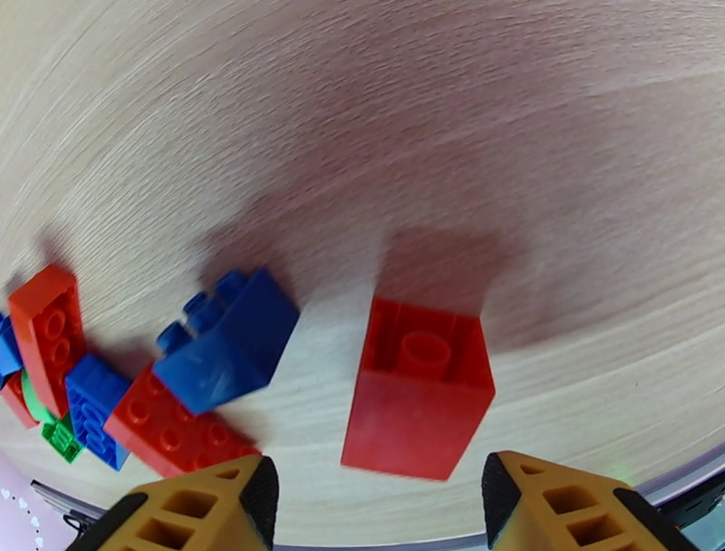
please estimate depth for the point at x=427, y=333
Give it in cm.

About 10 cm

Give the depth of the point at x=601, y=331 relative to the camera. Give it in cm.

About 11 cm

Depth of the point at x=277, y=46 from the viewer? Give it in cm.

About 8 cm

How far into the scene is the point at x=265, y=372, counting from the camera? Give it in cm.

About 9 cm

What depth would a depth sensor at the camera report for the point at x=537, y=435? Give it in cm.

About 13 cm

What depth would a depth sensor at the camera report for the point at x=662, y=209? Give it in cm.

About 8 cm

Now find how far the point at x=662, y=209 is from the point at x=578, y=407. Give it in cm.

About 8 cm

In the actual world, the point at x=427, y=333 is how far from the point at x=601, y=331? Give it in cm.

About 6 cm

